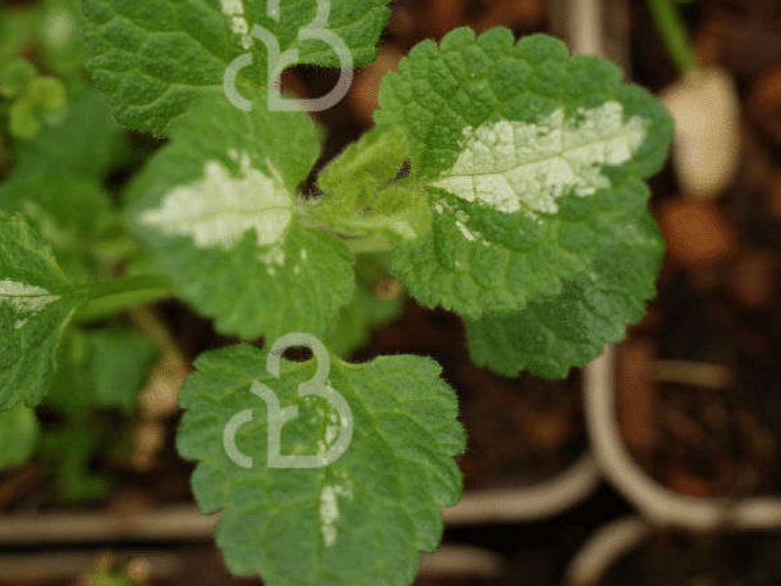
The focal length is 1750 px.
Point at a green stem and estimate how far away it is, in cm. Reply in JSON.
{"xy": [666, 16], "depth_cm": 23.7}
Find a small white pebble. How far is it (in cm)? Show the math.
Location: (704, 130)
Opposite edges: (703, 68), (707, 198)
Apparent span = sqrt((707 - 703)^2 + (198 - 68)^2) = 130 px
Actual span: about 1.8 cm
Distance from the camera = focal length * actual span / apparent span = 1750 * 1.8 / 130 = 24.2 cm
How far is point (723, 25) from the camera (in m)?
0.25
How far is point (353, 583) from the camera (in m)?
0.16
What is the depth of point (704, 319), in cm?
24.6
